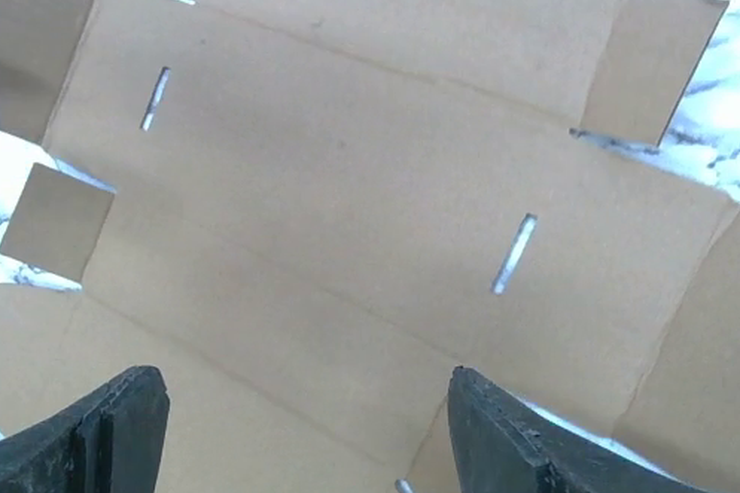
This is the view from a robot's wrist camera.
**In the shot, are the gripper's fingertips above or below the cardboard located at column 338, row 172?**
below

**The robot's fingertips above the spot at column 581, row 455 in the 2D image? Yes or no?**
yes

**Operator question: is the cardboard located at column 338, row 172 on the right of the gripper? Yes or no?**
yes

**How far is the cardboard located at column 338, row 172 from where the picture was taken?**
roughly 259 mm

